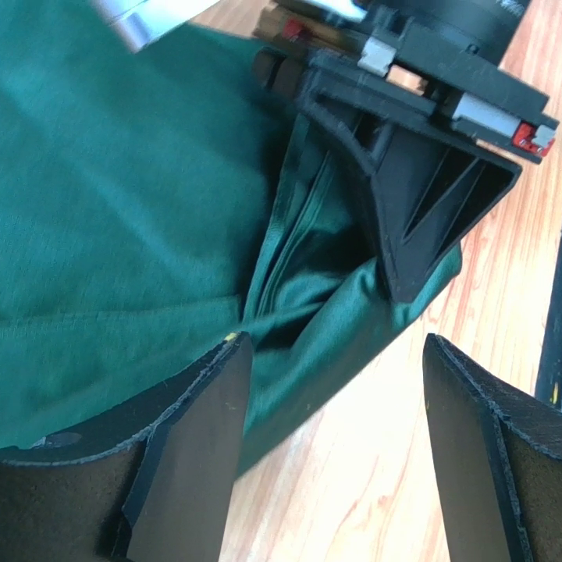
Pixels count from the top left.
Input: sideways offset the napkin at pixel (x=44, y=211) vs gripper
A. left by 11.9 cm
B. right by 11.9 cm
Output: A
Input: would 4 cm of forward travel leave the gripper short of the napkin at pixel (x=44, y=211)
A. No
B. Yes
Output: B
